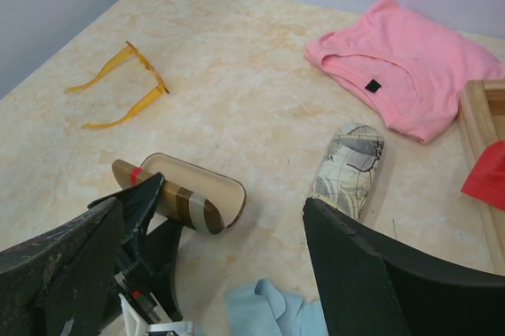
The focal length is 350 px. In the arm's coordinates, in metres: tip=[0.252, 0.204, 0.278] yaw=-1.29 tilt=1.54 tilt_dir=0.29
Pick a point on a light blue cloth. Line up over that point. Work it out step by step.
Light blue cloth: pixel (279, 329)
Where the gripper would land: (266, 331)
Error right in the picture ≈ 0.012 m
Error up in the picture ≈ 0.001 m
Picture right, in the arm's axes = (cos(yaw), sin(yaw)) = (cos(-1.29), sin(-1.29)) = (0.277, -0.961)
Picture up, in the arm's axes = (-sin(yaw), cos(yaw)) = (0.961, 0.277)
Move = error right · picture right + error up · picture up = 0.012 · (0.277, -0.961) + 0.001 · (0.961, 0.277) = (0.004, -0.011) m
New position = tip + move = (0.252, 0.204) + (0.004, -0.011) = (0.256, 0.193) m
Distance to move = √(0.004² + (-0.011)²) = 0.012 m
Lined up to begin with (within 0.02 m)? 0.012 < 0.02, so yes
